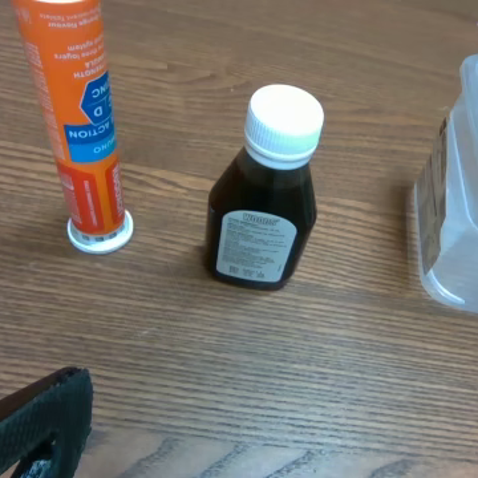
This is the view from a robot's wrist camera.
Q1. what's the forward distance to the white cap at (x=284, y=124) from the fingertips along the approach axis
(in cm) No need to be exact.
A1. Approx. 9 centimetres.

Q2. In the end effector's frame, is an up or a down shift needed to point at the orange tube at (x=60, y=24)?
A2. Move up.

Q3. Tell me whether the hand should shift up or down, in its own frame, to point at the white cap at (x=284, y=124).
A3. The gripper should go up.

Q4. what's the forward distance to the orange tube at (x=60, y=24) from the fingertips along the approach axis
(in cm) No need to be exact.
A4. Approx. 9 centimetres.

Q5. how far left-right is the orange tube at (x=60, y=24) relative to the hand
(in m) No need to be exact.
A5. About 0.08 metres to the left.

